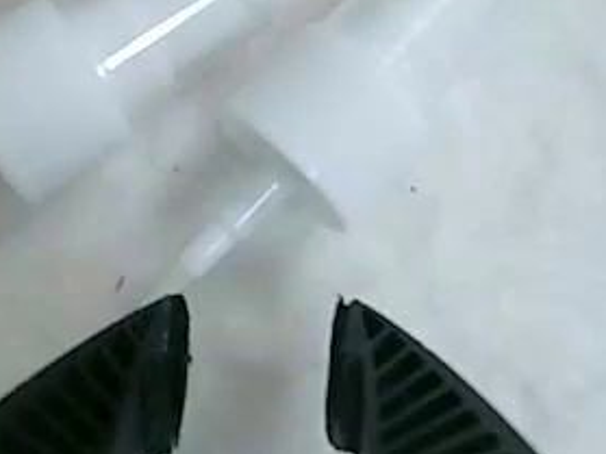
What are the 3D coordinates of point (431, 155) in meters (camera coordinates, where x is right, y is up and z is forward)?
(0.019, 0.011, 0.146)

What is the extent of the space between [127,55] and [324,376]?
5.4cm

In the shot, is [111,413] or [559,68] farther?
[559,68]

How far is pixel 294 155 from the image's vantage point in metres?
0.121

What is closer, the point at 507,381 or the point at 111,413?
the point at 111,413

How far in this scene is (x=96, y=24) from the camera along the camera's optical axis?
126 millimetres

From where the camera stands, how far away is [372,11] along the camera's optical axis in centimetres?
12.8

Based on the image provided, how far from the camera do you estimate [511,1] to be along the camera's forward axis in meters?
0.148

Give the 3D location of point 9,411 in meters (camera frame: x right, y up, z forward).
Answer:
(-0.032, -0.020, 0.107)

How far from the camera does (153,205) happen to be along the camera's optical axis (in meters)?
0.144

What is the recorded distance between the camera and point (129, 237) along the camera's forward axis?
143 millimetres

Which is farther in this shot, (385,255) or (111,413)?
(385,255)

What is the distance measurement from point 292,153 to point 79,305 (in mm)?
43

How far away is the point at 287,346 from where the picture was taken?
143mm

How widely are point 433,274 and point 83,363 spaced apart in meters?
0.054

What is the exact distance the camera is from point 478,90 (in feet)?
0.481

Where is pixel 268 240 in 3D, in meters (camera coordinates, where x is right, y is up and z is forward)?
(-0.005, -0.002, 0.144)

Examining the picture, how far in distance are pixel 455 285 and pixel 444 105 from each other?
2.7cm

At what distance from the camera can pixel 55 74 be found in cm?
12.4

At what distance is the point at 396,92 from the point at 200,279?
4.0 centimetres

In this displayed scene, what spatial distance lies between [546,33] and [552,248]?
0.105 ft
